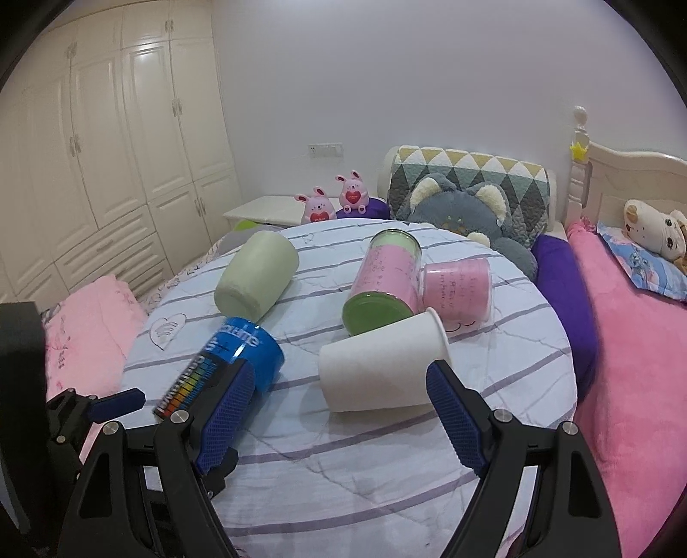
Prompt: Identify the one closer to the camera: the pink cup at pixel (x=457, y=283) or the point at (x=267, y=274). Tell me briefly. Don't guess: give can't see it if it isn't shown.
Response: Going with the pink cup at pixel (x=457, y=283).

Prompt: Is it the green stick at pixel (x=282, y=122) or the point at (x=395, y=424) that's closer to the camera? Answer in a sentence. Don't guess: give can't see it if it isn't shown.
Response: can't see it

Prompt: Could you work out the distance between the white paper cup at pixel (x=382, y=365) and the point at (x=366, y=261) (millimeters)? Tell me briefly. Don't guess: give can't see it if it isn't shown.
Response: Close to 133 mm.

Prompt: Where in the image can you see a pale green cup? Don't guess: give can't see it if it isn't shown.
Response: (x=258, y=279)

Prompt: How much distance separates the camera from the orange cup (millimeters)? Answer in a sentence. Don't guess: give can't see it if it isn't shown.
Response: can't see it

